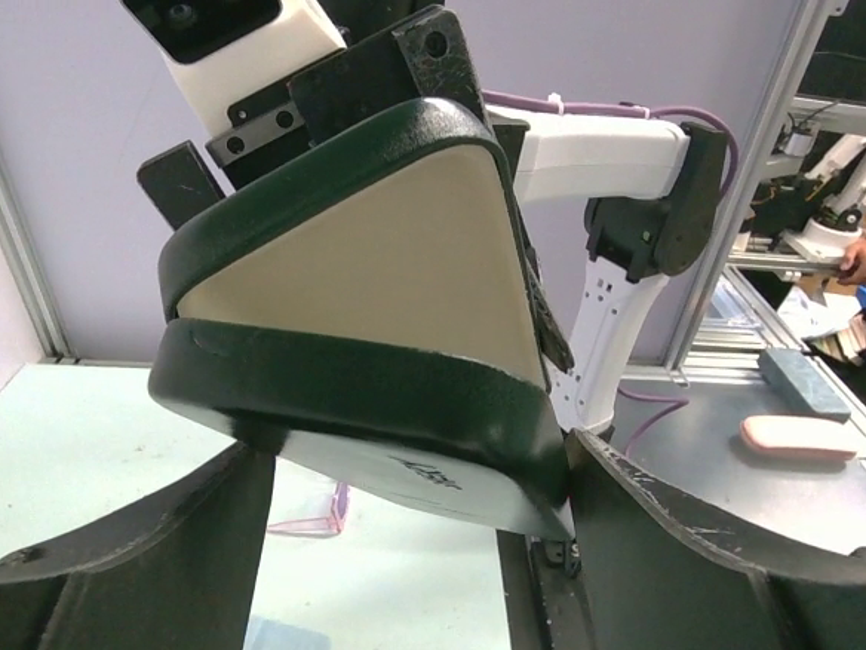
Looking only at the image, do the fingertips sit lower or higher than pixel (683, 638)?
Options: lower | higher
higher
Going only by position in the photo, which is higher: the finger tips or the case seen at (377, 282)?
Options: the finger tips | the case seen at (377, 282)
the case seen at (377, 282)
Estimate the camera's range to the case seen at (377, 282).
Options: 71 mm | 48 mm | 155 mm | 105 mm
105 mm
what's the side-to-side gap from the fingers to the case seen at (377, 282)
Left by 7 mm
